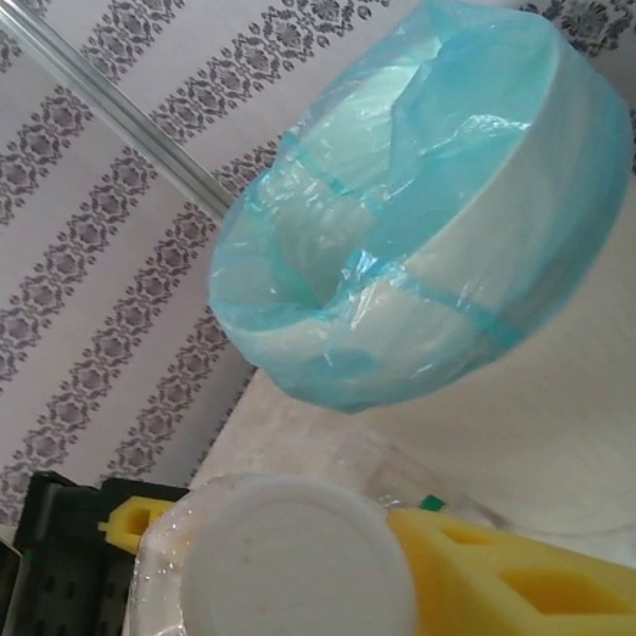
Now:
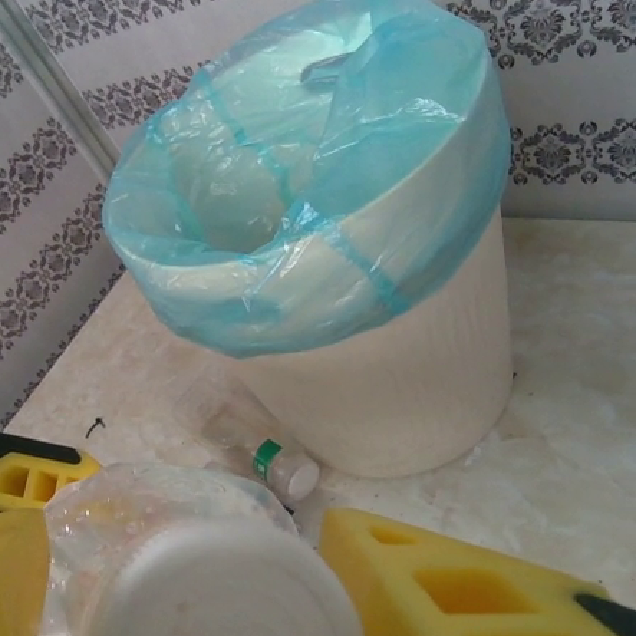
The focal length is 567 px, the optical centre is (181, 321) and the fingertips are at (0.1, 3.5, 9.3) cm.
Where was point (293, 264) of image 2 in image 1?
[363, 314]
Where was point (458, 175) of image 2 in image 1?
[542, 184]
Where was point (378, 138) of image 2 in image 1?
[439, 166]
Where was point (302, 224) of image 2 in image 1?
[363, 272]
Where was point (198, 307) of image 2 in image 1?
[292, 368]
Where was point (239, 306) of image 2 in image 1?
[324, 362]
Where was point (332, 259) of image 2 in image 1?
[405, 301]
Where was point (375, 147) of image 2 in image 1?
[437, 176]
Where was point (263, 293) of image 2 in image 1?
[341, 346]
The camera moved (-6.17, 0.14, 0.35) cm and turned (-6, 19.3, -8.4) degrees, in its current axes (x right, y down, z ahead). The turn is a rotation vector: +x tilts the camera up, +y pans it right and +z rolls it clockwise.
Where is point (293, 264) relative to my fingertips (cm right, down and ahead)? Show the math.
In image 1: (363, 314)
Lens distortion: small
Without the rotation = (363, 314) rotated by (6, -19.3, 8.4) degrees = (170, 268)
Parallax in x = 170 - 293 = -123 px
Pixels from centre = 170 - 181 = -11 px
Depth = (focal length * move right - pixels from centre * move ahead) / parallax = (567 * (-6.17) - (-11) * 0.35) / (-123) = (-3498.39 - (-3.85)) / (-123) = -3494.54 / (-123) = 28.4 cm
Right of the camera = (x - centre x) * depth / focal length = (293 - 181) * 28.4 / 567 = 5.6 cm
Down from the camera = (y - centre y) * depth / focal length = (264 - 321) * 28.4 / 567 = -2.9 cm
Offset = (right, down, depth) - fingertips = (5.6, -2.9, 28.4) - (0.1, 3.5, 9.3) = (5.5, -6.4, 19.1) cm
Would closing now pinch that exact spot? no
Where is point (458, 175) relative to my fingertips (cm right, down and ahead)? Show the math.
In image 1: (542, 184)
Lens distortion: small
Without the rotation = (542, 184) rotated by (6, -19.3, 8.4) degrees = (337, 179)
Parallax in x = 337 - 458 = -121 px
Pixels from centre = 337 - 181 = 156 px
Depth = (focal length * move right - pixels from centre * move ahead) / parallax = (567 * (-6.17) - 156 * 0.35) / (-121) = (-3498.39 - 54.6) / (-121) = -3552.99 / (-121) = 29.4 cm
Right of the camera ≈ 14.5 cm
Down from the camera ≈ -7.6 cm
Offset = (right, down, depth) - fingertips = (14.5, -7.6, 29.4) - (0.1, 3.5, 9.3) = (14.4, -11.1, 20.1) cm
Would closing now pinch that exact spot? no
